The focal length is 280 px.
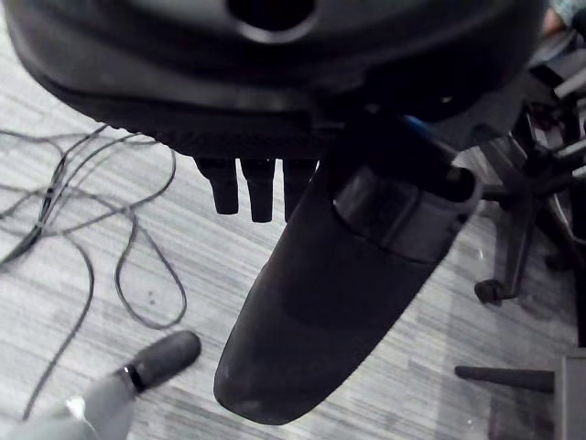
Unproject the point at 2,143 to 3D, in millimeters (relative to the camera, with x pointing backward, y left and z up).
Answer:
(-605, 677, 196)

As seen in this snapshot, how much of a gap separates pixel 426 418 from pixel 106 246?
84.9 centimetres

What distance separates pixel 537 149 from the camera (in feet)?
2.97

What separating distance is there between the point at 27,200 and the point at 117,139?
8.88 inches

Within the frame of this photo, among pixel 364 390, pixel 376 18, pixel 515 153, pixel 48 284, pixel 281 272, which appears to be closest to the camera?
pixel 376 18

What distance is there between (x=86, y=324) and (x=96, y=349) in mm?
54

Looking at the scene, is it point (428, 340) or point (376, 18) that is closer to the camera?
point (376, 18)

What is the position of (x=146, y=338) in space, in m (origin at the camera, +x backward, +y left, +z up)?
(-0.565, 0.324, -0.215)

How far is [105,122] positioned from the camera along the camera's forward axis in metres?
0.06

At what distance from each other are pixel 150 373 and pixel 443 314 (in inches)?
29.10

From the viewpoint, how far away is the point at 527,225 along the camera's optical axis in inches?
34.84

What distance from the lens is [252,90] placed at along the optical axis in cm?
5.0

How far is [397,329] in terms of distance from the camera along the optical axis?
2.449ft

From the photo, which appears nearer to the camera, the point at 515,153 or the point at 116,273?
the point at 116,273

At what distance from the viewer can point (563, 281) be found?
0.98 m

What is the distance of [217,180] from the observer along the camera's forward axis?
0.12 meters

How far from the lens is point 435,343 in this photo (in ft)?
2.51

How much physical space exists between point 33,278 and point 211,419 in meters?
0.45

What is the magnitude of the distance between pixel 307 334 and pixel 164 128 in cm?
5.9

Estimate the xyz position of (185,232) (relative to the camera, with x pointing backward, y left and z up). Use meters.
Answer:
(-0.659, 0.288, -0.001)

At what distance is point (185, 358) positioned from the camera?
1.835 feet

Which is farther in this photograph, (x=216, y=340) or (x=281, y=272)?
(x=216, y=340)

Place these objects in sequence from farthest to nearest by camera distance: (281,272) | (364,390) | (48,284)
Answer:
1. (364,390)
2. (48,284)
3. (281,272)
